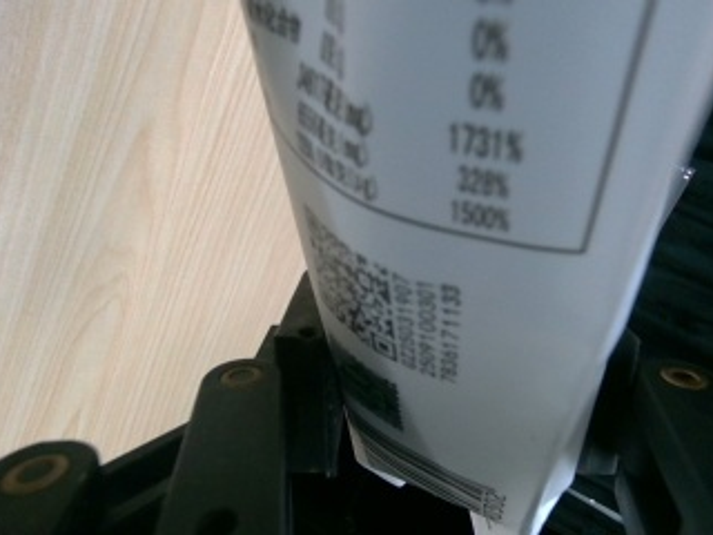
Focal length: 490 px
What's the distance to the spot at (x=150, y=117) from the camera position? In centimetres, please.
Depth: 21.9 cm.
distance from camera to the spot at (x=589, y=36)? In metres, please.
Roughly 0.037 m from the viewpoint.
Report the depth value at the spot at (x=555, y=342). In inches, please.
Roughly 2.3 in from the viewpoint.
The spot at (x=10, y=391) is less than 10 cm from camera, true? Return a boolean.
false
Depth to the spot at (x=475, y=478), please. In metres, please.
Looks like 0.083 m.
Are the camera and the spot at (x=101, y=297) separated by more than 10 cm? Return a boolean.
true
